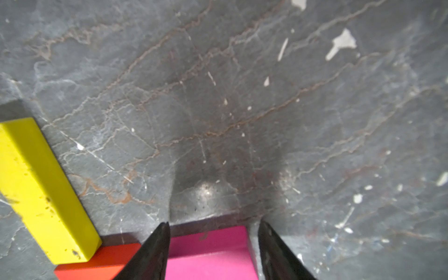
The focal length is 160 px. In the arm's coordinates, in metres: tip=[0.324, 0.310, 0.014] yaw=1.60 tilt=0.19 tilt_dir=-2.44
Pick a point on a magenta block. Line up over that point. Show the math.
Magenta block: pixel (208, 252)
Going straight down, the gripper lands at: (217, 230)
Offset right in the picture ≈ -0.004 m
Offset up in the picture ≈ -0.004 m
Picture right, in the arm's axes = (cos(yaw), sin(yaw)) = (cos(1.60), sin(1.60)) = (-0.029, 1.000)
Picture up, in the arm's axes = (-sin(yaw), cos(yaw)) = (-1.000, -0.029)
Move = offset right · picture right + offset up · picture up = -0.004 · (-0.029, 1.000) + (-0.004) · (-1.000, -0.029) = (0.004, -0.004) m
New position = tip + move = (0.324, 0.310) + (0.004, -0.004) = (0.328, 0.306) m
Distance to move = √(0.004² + (-0.004)²) = 0.006 m
Already lined up (within 0.02 m)? 0.006 < 0.02, so yes
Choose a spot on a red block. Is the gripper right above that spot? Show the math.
Red block: pixel (97, 263)
Going straight down, the gripper lands at: (217, 230)
Offset right in the picture ≈ -0.080 m
Offset up in the picture ≈ -0.026 m
Picture right, in the arm's axes = (cos(yaw), sin(yaw)) = (cos(1.60), sin(1.60)) = (-0.029, 1.000)
Picture up, in the arm's axes = (-sin(yaw), cos(yaw)) = (-1.000, -0.029)
Move = offset right · picture right + offset up · picture up = -0.080 · (-0.029, 1.000) + (-0.026) · (-1.000, -0.029) = (0.028, -0.079) m
New position = tip + move = (0.324, 0.310) + (0.028, -0.079) = (0.352, 0.231) m
Distance to move = √(0.028² + (-0.079)²) = 0.084 m
Lined up (within 0.02 m)? 0.084 ≥ 0.02, so no
